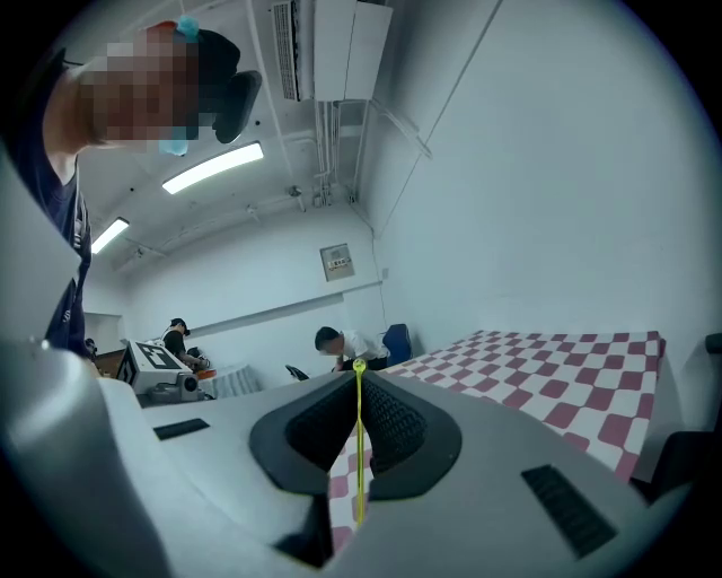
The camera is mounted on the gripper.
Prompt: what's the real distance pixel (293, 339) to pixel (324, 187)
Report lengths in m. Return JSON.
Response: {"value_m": 2.458}

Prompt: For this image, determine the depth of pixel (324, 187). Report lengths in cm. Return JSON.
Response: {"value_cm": 244.0}

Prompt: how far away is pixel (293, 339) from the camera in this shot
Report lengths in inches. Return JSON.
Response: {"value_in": 101.3}

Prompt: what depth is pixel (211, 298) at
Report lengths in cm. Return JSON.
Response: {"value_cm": 237.1}

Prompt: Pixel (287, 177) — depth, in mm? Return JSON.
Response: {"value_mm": 2246}

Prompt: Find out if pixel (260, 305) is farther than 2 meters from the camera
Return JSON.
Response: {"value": true}

